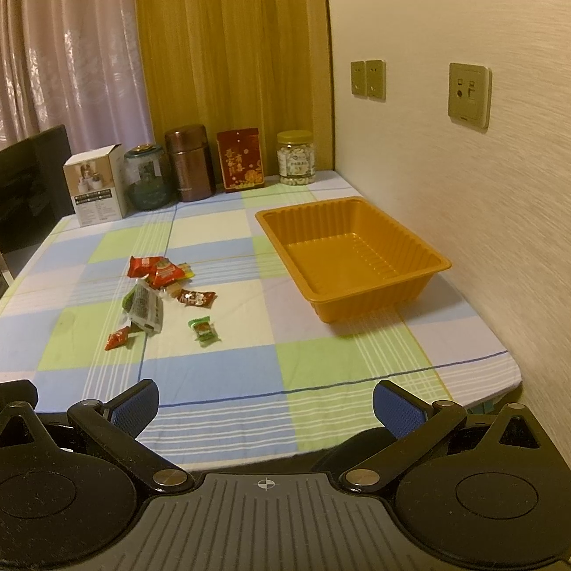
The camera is 293mm above the tabletop.
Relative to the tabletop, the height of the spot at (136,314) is 31mm.
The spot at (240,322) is 0mm above the tabletop.
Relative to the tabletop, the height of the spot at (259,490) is 232mm.
